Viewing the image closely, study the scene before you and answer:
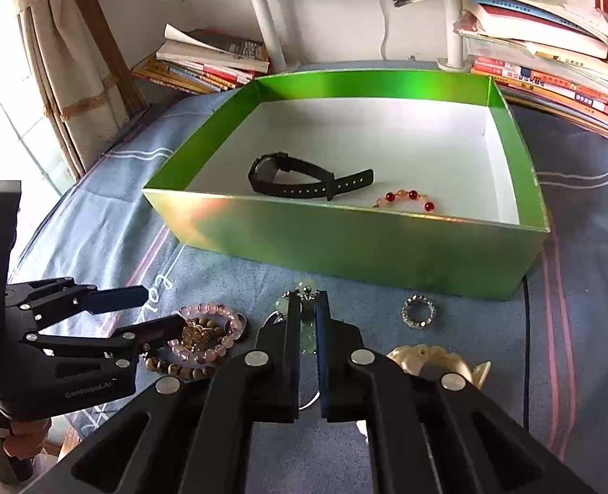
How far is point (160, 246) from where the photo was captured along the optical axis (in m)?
0.273

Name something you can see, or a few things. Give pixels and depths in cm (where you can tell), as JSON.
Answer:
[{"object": "green box", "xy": [342, 246], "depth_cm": 17.1}, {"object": "cream carved bracelet", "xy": [432, 357]}, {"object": "black watch", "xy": [299, 182], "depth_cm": 27.7}, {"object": "charm", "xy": [307, 331]}, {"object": "red bead bracelet", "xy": [406, 199]}, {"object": "small crystal ring", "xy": [418, 311]}]

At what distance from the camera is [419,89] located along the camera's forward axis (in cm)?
25.2

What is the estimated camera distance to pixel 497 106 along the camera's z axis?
201 mm

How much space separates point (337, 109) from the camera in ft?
1.008

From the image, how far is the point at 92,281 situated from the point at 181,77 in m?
0.451

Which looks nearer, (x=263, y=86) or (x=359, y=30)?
(x=263, y=86)

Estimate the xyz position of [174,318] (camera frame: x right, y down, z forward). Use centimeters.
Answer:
(-8.6, 4.9, 17.8)

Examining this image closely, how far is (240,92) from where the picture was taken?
0.958ft

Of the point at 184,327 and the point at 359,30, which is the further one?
the point at 359,30

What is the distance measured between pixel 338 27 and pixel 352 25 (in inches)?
1.15

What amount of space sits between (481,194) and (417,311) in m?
0.124

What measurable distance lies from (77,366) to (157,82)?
61.2 cm

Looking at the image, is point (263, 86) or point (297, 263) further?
point (263, 86)

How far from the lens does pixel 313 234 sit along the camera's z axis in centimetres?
17.2

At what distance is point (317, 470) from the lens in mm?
131

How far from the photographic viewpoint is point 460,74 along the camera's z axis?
22.1cm

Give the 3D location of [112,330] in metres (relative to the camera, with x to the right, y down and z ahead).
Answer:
(-0.174, 0.079, 0.218)
